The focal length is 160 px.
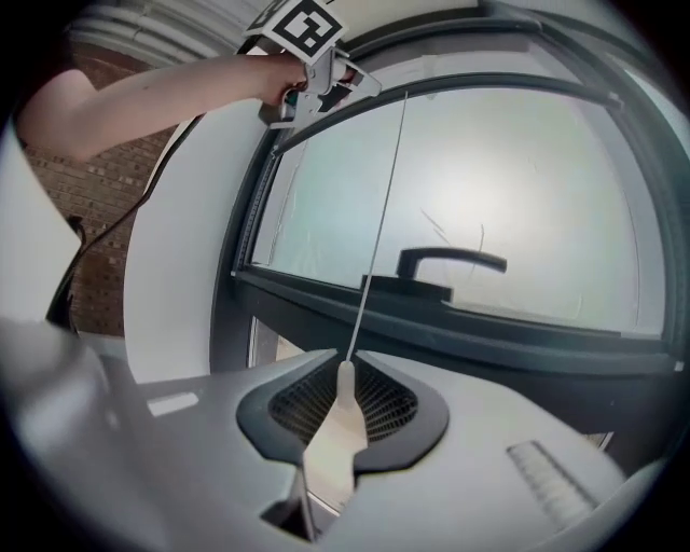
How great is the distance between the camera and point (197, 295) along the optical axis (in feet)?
1.104

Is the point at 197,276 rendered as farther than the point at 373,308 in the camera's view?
Yes

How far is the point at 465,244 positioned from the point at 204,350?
25.33 inches

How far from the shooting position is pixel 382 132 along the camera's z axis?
28.3 cm

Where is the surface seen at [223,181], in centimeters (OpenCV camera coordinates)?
(-34.1, -24.1, 35.0)

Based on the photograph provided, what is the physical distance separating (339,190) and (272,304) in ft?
0.854

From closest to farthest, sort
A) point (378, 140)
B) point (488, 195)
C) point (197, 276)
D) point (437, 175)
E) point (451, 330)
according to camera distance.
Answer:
point (451, 330) → point (488, 195) → point (437, 175) → point (378, 140) → point (197, 276)

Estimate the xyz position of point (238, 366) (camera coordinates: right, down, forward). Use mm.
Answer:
(-328, 290, 393)

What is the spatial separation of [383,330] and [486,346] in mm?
95

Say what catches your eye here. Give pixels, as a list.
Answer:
- bar [485,80]
- cord [385,204]

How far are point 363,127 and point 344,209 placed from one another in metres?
0.226

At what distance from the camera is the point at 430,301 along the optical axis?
0.163 metres

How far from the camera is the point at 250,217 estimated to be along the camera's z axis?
36.7 cm

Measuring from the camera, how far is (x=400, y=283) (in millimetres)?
186

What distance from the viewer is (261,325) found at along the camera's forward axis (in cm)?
40.9

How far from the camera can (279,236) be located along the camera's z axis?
412mm

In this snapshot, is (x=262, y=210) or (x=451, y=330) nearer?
(x=451, y=330)

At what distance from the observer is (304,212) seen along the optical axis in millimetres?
370
